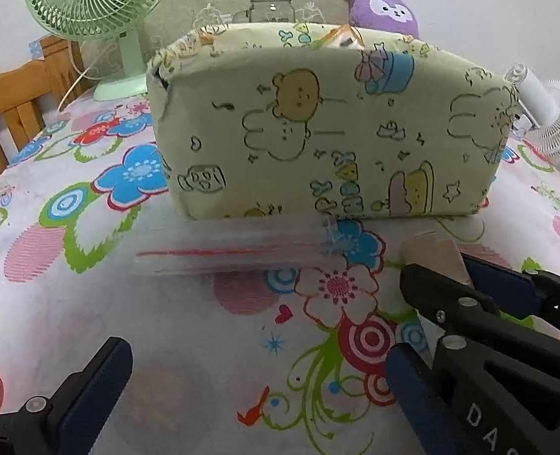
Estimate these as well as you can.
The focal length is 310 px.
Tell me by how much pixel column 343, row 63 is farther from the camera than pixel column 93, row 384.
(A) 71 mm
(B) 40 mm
B
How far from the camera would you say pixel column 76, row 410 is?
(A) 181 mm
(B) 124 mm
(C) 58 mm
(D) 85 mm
C
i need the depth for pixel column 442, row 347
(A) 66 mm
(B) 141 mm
A
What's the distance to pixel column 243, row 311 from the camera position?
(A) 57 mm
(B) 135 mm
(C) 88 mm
B
